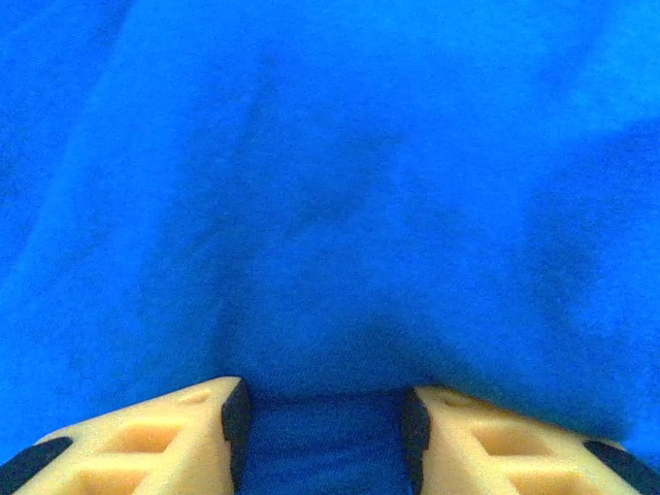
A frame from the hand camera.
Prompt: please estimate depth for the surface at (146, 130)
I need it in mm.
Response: 87mm.

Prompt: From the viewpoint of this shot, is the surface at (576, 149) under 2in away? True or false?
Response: False.

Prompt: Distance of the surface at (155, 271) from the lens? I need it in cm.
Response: 8.8cm.

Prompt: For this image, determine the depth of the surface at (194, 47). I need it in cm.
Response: 8.5cm.

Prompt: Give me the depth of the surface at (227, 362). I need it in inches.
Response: 3.6in.

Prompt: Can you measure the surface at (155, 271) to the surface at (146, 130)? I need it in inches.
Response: 1.2in.

